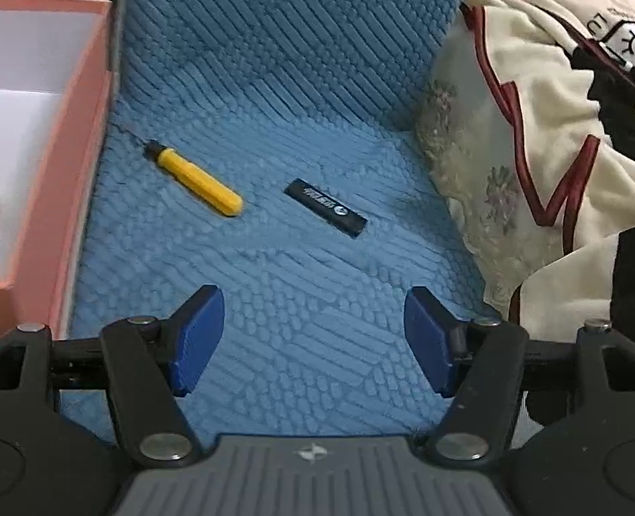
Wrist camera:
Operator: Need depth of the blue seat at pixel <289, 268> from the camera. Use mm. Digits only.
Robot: 439
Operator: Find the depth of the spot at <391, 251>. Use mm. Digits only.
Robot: 486
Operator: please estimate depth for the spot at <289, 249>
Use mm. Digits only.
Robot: 452
